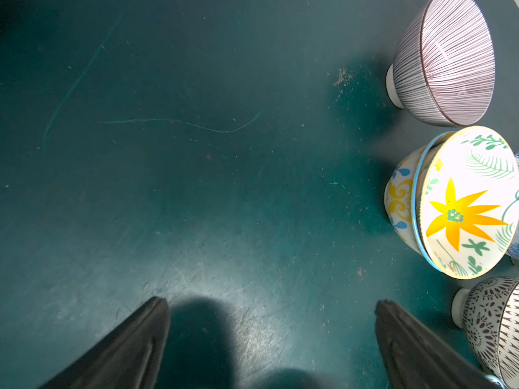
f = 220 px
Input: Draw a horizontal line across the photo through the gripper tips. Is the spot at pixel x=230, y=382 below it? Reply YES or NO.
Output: YES
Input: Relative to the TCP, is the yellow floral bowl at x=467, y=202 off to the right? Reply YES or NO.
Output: YES
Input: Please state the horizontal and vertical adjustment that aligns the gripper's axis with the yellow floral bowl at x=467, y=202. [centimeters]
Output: right by 19.5 cm / down by 2.2 cm
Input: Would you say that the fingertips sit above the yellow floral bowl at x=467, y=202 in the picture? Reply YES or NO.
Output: NO
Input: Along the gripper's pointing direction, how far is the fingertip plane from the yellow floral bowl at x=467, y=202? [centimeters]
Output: 12.7 cm
